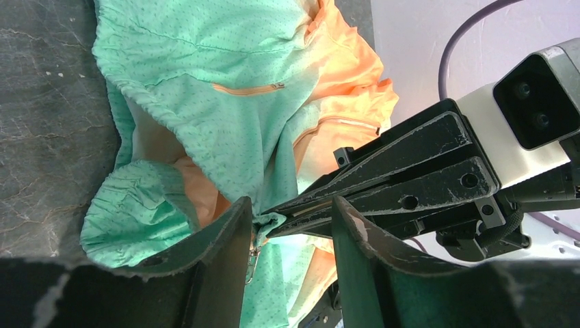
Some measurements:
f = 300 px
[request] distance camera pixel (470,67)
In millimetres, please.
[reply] About 689 mm.
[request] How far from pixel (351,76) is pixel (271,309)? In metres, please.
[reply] About 0.440 m.
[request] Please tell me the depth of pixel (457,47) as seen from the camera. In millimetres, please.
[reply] About 698 mm.
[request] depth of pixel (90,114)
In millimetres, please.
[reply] About 232 mm.
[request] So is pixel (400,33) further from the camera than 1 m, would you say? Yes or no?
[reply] No.
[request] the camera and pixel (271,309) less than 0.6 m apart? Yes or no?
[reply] Yes.
